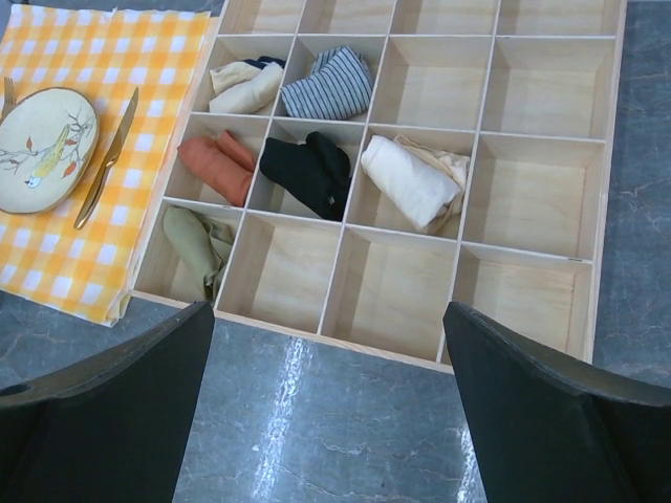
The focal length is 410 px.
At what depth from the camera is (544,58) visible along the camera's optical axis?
0.42 metres

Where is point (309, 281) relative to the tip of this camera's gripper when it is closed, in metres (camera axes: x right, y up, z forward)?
(-0.023, -0.010, 0.292)

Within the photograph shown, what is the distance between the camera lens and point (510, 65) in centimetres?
44.0

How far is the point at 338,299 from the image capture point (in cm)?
40.9

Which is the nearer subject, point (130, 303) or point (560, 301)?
point (560, 301)

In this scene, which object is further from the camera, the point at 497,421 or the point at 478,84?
the point at 478,84

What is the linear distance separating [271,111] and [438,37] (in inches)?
8.07

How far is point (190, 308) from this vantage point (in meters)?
0.13

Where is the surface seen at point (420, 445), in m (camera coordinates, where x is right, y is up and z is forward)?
(0.081, -0.178, 0.376)

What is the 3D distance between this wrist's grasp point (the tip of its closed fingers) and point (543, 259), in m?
0.27

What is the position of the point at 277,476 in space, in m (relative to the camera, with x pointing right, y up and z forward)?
(-0.055, -0.221, 0.401)

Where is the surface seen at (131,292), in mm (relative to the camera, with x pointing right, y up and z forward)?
(-218, -44, 441)

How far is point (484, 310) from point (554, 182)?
146 mm

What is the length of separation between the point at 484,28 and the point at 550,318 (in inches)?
12.99

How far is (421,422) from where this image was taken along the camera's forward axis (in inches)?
14.99

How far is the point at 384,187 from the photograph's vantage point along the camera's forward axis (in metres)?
0.41

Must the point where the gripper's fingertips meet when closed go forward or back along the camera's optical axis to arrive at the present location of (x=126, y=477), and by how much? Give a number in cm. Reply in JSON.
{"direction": "back", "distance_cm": 6.2}

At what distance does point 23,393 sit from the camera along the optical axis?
0.07 meters

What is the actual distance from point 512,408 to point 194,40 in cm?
63.3

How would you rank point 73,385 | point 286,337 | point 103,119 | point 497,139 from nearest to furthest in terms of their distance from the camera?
point 73,385 → point 497,139 → point 286,337 → point 103,119

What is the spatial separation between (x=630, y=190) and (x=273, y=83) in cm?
38.9

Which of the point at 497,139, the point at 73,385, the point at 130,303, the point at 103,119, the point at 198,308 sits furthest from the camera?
the point at 103,119

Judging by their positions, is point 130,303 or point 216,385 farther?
point 130,303

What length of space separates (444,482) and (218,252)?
0.32m

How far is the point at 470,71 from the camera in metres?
0.46

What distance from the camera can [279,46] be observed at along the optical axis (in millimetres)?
495

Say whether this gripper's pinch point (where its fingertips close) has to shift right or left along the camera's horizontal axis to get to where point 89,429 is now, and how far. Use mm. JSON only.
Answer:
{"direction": "left", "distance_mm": 42}
